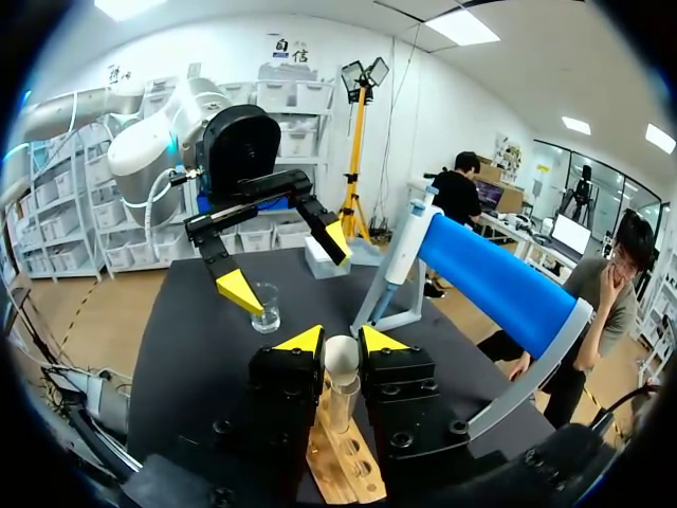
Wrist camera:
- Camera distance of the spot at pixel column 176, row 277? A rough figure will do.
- Around 504 mm.
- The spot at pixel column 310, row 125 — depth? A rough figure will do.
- Its depth is about 1493 mm.
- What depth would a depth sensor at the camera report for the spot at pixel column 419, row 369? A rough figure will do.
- It's roughly 76 mm from the lens.
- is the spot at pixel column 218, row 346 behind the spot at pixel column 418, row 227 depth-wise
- Yes
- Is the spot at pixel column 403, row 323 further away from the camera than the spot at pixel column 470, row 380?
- Yes
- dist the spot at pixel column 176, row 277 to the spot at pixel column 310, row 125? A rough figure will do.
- Around 1428 mm, point to point.
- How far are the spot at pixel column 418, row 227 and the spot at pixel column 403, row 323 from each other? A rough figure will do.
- They're about 256 mm apart.
